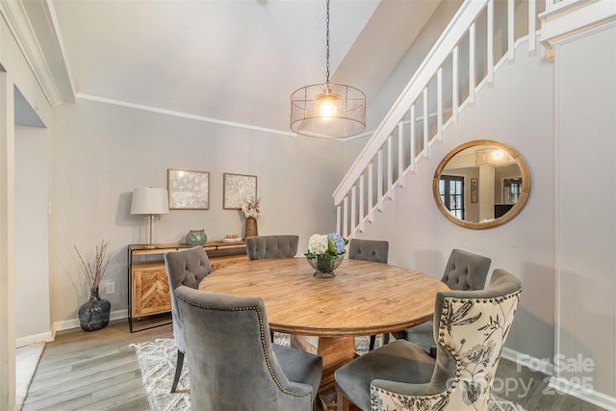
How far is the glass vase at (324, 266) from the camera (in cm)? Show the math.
Endpoints: (306, 259), (343, 258)
Actual span ~ 26.0 cm
Apparent span = sqrt((343 - 306)**2 + (259 - 258)**2) = 37 px
Focal length ~ 280 px
Distance from the camera = focal length * actual span / apparent span = 280 * 26.0 / 37 = 196.8 cm
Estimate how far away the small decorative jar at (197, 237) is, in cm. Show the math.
Endpoints: (185, 237), (207, 237)
Actual span ~ 27.3 cm
Apparent span = 207 - 185 = 22 px
Distance from the camera = focal length * actual span / apparent span = 280 * 27.3 / 22 = 347.5 cm
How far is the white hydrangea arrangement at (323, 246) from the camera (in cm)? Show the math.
Endpoints: (308, 245), (348, 243)
Actual span ~ 27.7 cm
Apparent span = sqrt((348 - 308)**2 + (245 - 243)**2) = 40 px
Distance from the camera = focal length * actual span / apparent span = 280 * 27.7 / 40 = 193.9 cm
